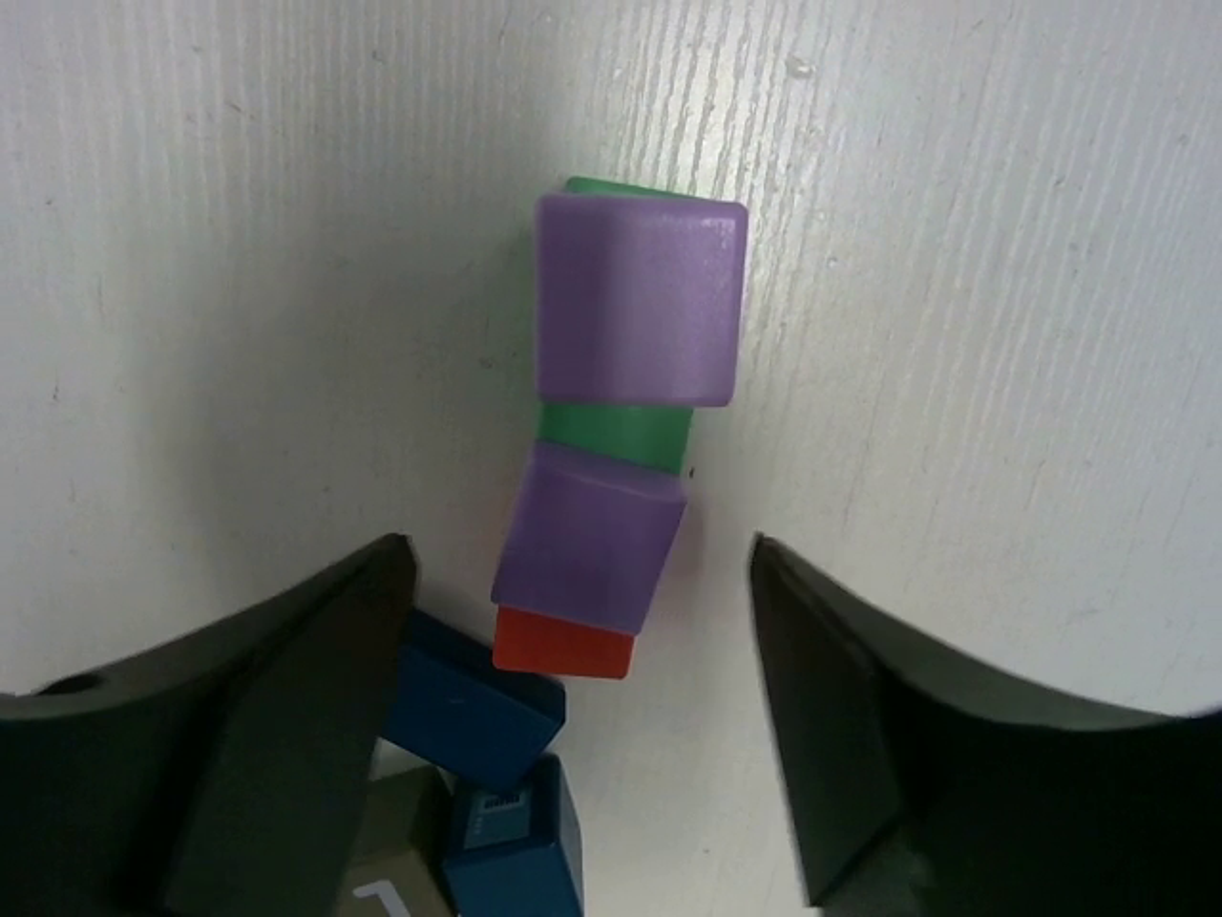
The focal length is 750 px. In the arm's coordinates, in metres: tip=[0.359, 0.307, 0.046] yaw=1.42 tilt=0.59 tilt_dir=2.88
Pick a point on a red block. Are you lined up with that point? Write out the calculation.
Red block: at (541, 644)
Going straight down, the gripper lands at: (580, 553)
Error right in the picture: about -0.008 m
Error up in the picture: about -0.022 m
Picture right, in the arm's axes = (cos(yaw), sin(yaw)) = (cos(1.42), sin(1.42)) = (0.150, 0.989)
Picture up, in the arm's axes = (-sin(yaw), cos(yaw)) = (-0.989, 0.150)
Move = error right * picture right + error up * picture up = -0.008 * (0.150, 0.989) + (-0.022) * (-0.989, 0.150) = (0.021, -0.011) m
Target = tip + move = (0.359, 0.307) + (0.021, -0.011) = (0.380, 0.296) m
Length of the move = sqrt(0.021^2 + (-0.011)^2) = 0.024 m
Lined up (within 0.02 m)? 0.024 >= 0.02, so no
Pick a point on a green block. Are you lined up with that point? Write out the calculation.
Green block: at (646, 438)
Going straight down, the gripper lands at: (580, 553)
Error right in the picture: about 0.013 m
Error up in the picture: about 0.023 m
Picture right, in the arm's axes = (cos(yaw), sin(yaw)) = (cos(1.42), sin(1.42)) = (0.150, 0.989)
Picture up, in the arm's axes = (-sin(yaw), cos(yaw)) = (-0.989, 0.150)
Move = error right * picture right + error up * picture up = 0.013 * (0.150, 0.989) + 0.023 * (-0.989, 0.150) = (-0.021, 0.016) m
Target = tip + move = (0.359, 0.307) + (-0.021, 0.016) = (0.338, 0.323) m
Length of the move = sqrt((-0.021)^2 + 0.016^2) = 0.026 m
Lined up (within 0.02 m)? 0.026 >= 0.02, so no
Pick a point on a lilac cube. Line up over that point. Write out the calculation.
Lilac cube: at (638, 272)
Going straight down, the gripper lands at: (580, 553)
Error right in the picture: about 0.008 m
Error up in the picture: about 0.056 m
Picture right, in the arm's axes = (cos(yaw), sin(yaw)) = (cos(1.42), sin(1.42)) = (0.150, 0.989)
Picture up, in the arm's axes = (-sin(yaw), cos(yaw)) = (-0.989, 0.150)
Move = error right * picture right + error up * picture up = 0.008 * (0.150, 0.989) + 0.056 * (-0.989, 0.150) = (-0.054, 0.016) m
Target = tip + move = (0.359, 0.307) + (-0.054, 0.016) = (0.305, 0.323) m
Length of the move = sqrt((-0.054)^2 + 0.016^2) = 0.056 m
Lined up before moving (within 0.02 m)? 0.056 >= 0.02, so no
